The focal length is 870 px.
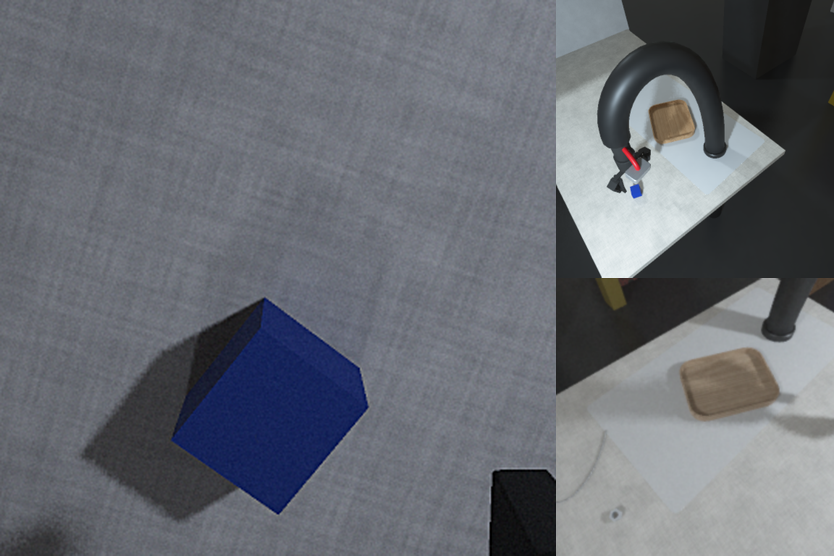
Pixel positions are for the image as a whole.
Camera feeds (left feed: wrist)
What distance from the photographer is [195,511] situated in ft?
0.773

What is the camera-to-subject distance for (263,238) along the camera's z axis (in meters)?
0.219

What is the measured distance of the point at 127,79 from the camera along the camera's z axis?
0.211 m

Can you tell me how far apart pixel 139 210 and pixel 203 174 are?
0.018 meters

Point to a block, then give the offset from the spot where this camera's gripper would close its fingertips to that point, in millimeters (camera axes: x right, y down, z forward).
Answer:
(271, 406), offset (15, -11, 65)

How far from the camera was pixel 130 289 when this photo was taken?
222 millimetres

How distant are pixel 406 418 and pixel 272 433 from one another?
0.149ft

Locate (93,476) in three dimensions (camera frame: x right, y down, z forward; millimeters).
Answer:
(-49, 52, 234)

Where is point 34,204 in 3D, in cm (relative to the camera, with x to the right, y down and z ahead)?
(-6.0, -1.8, 21.8)

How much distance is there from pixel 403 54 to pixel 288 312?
0.229ft

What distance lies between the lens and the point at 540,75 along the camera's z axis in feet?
0.684

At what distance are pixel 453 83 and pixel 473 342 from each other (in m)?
0.066

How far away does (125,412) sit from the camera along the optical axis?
230 mm

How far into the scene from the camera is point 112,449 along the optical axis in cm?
23.2

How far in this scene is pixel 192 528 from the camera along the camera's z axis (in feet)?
0.777
